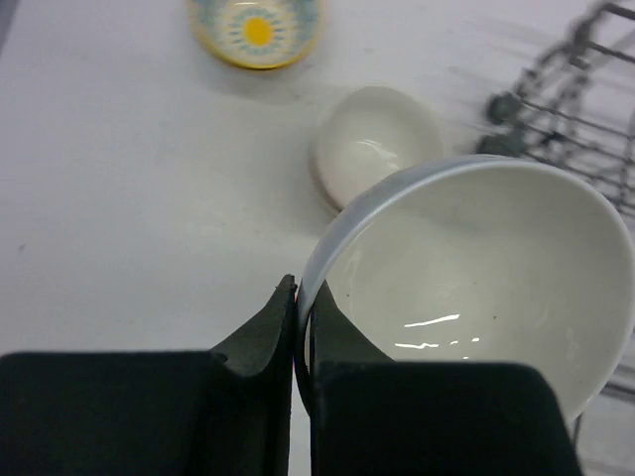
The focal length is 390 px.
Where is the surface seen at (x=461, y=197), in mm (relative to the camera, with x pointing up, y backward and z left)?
(18, -156, -56)

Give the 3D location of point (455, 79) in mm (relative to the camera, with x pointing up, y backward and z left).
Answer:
(183, -434, -149)

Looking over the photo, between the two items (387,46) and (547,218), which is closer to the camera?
(547,218)

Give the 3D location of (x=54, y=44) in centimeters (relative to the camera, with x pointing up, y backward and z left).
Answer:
(20.7, -40.1, 28.3)

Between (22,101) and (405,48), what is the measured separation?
0.410 m

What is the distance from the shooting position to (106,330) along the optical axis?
1.236 ft

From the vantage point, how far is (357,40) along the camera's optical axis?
0.430m

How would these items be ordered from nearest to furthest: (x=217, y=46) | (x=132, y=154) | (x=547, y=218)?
1. (x=547, y=218)
2. (x=217, y=46)
3. (x=132, y=154)

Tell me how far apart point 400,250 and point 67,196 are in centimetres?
36.8

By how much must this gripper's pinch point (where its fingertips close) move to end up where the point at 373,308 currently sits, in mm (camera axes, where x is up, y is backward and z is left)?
(-6, -25, -30)

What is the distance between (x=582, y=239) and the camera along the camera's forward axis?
0.143 m

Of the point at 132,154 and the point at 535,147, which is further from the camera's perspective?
the point at 535,147

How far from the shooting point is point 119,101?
401mm

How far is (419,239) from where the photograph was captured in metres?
0.169

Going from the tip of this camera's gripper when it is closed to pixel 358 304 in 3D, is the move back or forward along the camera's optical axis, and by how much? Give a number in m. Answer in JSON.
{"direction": "forward", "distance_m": 0.023}

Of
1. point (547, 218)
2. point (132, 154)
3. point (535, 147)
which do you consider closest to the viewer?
point (547, 218)

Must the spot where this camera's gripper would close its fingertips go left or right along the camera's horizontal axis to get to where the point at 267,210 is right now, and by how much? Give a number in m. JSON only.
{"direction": "left", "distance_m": 0.050}

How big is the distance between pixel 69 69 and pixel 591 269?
0.486m

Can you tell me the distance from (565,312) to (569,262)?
2.2cm

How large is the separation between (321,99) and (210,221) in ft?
0.581

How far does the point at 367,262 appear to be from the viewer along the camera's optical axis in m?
0.167

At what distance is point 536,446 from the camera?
30mm

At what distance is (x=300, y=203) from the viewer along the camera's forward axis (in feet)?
1.331

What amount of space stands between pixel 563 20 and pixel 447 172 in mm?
487

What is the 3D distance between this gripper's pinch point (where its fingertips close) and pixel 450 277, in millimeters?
73

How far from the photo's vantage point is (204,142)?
0.404m
